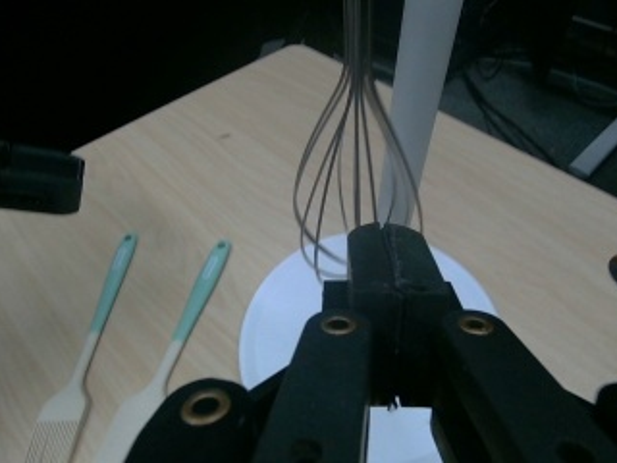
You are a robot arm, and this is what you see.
1. 2.5 feet: is pixel x=585, y=164 farther than that from the camera?
Yes
2. Estimate how far from the lens pixel x=585, y=122 is. (Unit: feet)
4.9 feet
3. Work out which of pixel x=342, y=244 and pixel x=288, y=188 is closer to the camera.
Pixel x=342, y=244
